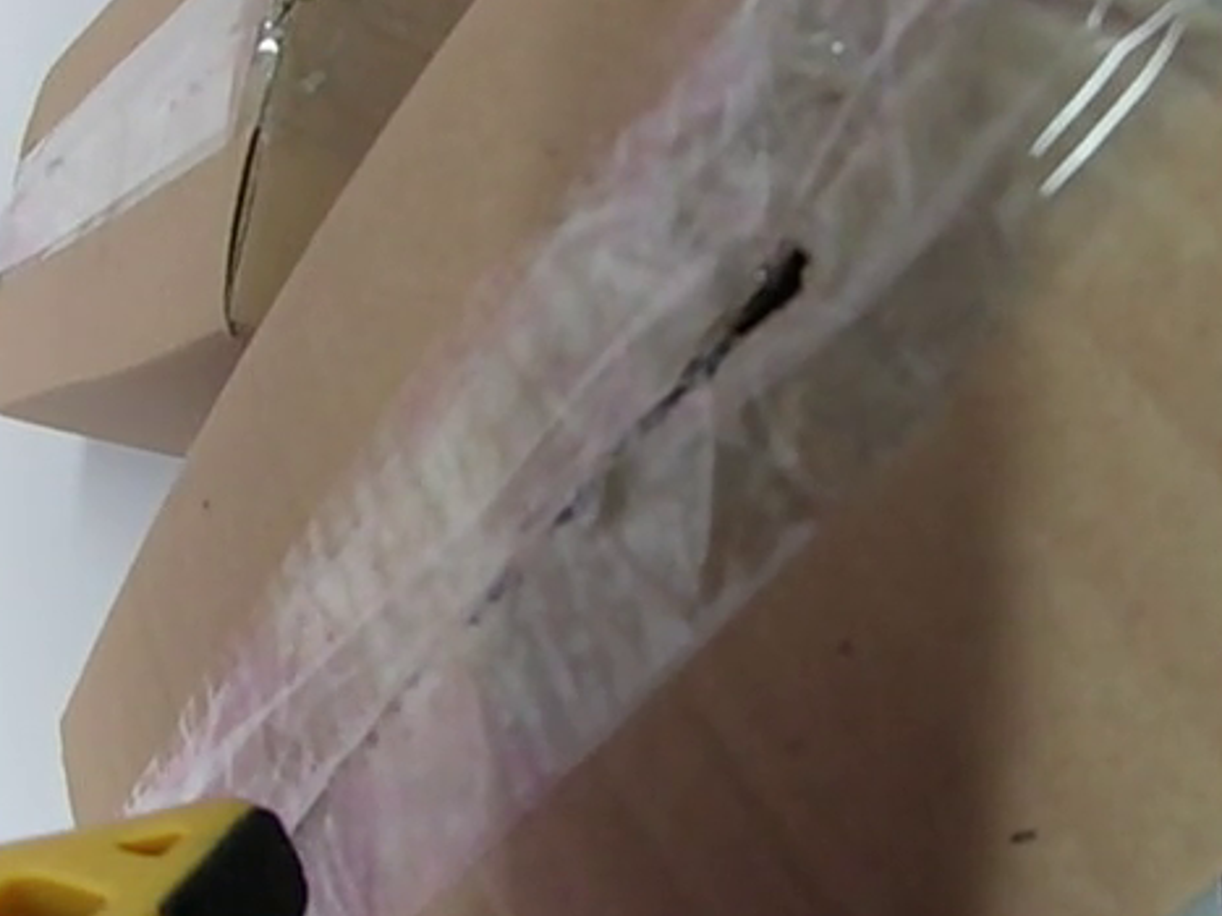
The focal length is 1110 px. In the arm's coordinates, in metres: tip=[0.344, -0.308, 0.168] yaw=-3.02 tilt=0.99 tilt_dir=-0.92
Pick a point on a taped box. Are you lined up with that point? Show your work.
Taped box: pixel (1006, 561)
Spot straight below the gripper: (800, 871)
Error right in the picture ≈ 0.024 m
Error up in the picture ≈ 0.025 m
Picture right, in the arm's axes = (cos(yaw), sin(yaw)) = (cos(-3.02), sin(-3.02)) = (-0.993, -0.121)
Picture up, in the arm's axes = (-sin(yaw), cos(yaw)) = (0.121, -0.993)
Move = error right × picture right + error up × picture up = 0.024 × (-0.993, -0.121) + 0.025 × (0.121, -0.993) = (-0.021, -0.028) m
New position = tip + move = (0.344, -0.308) + (-0.021, -0.028) = (0.323, -0.336) m
Length of the move = √((-0.021)² + (-0.028)²) = 0.035 m
Lined up (within 0.02 m)? 0.035 ≥ 0.02, so no
